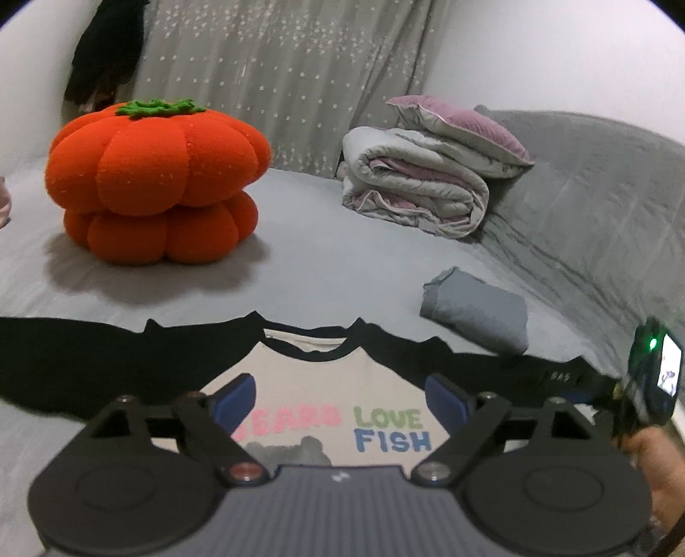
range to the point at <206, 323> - 34.3 centimetres.
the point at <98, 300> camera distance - 31.8 centimetres.
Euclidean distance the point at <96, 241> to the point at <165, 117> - 19.8 centimetres.
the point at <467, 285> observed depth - 53.5 centimetres.
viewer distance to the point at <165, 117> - 34.0 centimetres.
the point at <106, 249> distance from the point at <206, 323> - 20.6 centimetres.
